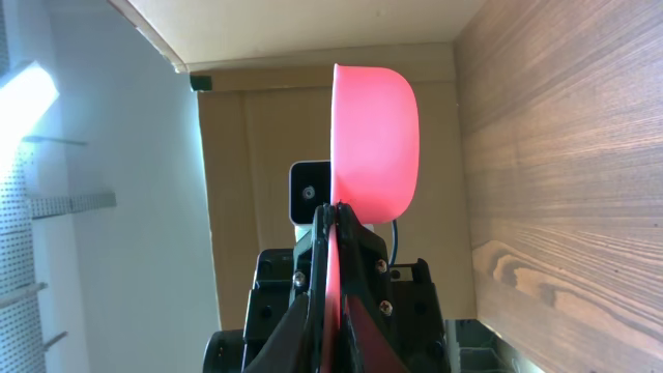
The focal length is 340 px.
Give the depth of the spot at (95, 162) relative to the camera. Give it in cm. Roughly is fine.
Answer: 225 cm
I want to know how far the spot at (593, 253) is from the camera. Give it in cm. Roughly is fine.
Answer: 52 cm
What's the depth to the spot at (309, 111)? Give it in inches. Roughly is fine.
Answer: 37 in
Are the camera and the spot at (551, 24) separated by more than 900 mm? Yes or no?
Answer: no
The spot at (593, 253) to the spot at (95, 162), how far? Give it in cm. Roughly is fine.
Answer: 265 cm
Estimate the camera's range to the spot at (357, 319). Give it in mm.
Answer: 75 mm
